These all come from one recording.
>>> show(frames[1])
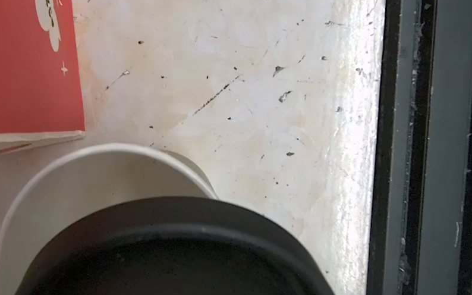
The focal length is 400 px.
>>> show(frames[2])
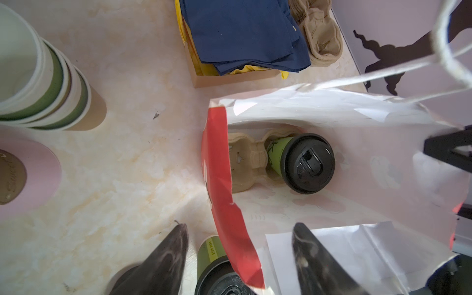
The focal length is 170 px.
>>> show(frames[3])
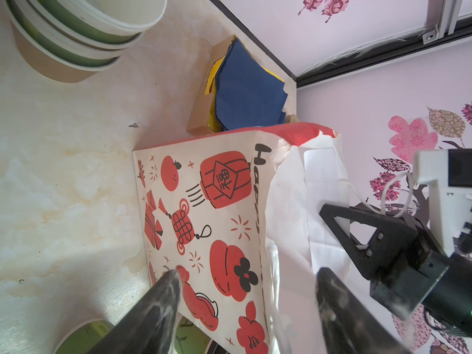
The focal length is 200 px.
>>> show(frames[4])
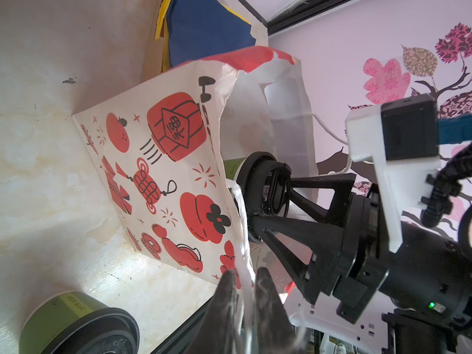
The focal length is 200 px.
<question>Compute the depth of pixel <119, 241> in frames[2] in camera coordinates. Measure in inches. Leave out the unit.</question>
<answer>11.3</answer>
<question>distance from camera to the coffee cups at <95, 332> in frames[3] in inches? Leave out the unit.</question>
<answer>9.4</answer>
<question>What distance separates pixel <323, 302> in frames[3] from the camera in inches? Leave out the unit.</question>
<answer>3.4</answer>
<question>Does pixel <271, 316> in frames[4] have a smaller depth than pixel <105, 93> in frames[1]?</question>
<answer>Yes.</answer>
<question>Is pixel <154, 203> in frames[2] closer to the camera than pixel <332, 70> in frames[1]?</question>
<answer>No.</answer>
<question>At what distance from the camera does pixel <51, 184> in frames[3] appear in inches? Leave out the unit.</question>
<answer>9.5</answer>
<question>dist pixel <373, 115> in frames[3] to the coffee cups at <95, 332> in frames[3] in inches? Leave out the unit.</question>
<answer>31.9</answer>
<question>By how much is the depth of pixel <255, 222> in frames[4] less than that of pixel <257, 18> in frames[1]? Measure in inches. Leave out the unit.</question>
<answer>1.8</answer>
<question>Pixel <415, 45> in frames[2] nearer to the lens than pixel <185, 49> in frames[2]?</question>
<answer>No.</answer>
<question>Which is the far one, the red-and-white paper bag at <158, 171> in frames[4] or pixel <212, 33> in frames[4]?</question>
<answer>pixel <212, 33> in frames[4]</answer>
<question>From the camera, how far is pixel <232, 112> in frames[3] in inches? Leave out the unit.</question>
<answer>15.7</answer>
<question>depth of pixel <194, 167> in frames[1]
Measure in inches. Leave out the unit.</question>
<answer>9.1</answer>
